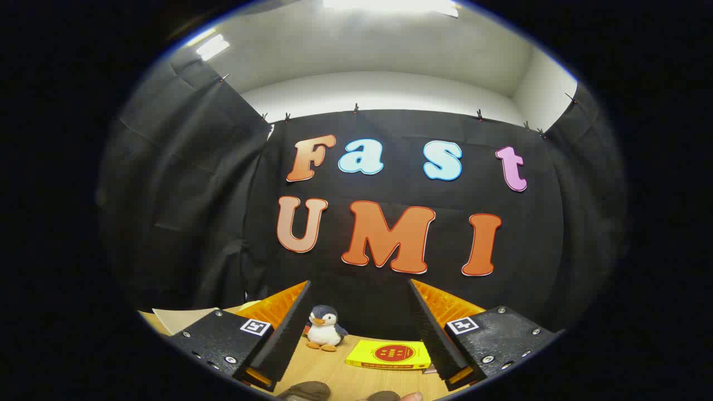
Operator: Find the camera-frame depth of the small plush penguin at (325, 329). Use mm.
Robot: 485mm
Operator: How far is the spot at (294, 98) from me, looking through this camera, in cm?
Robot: 148cm
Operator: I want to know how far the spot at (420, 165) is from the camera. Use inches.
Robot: 33in
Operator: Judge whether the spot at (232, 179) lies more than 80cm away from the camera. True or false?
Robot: true
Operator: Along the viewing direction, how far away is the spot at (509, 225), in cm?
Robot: 63cm
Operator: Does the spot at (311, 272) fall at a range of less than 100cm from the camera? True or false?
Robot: true
